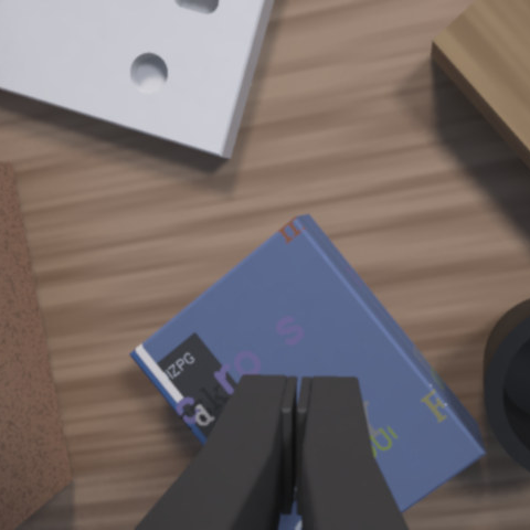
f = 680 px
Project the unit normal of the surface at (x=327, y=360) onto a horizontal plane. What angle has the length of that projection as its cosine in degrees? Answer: approx. 90°
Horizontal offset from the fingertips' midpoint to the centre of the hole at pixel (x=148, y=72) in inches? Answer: approx. 3.3 inches
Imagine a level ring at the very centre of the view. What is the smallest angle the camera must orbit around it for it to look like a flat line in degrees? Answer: approx. 76°
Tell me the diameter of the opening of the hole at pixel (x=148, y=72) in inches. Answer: approx. 0.4 inches
